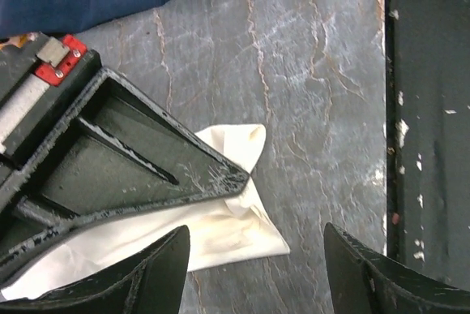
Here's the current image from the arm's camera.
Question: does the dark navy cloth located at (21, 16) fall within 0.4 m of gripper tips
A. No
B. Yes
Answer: B. Yes

